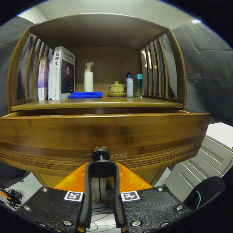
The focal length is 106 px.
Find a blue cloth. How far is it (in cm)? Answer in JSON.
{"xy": [85, 95], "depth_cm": 42.8}
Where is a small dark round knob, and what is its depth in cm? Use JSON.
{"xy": [101, 163], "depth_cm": 11.7}
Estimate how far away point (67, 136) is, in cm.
14.0
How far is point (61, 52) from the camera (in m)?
0.309
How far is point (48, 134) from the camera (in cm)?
13.7
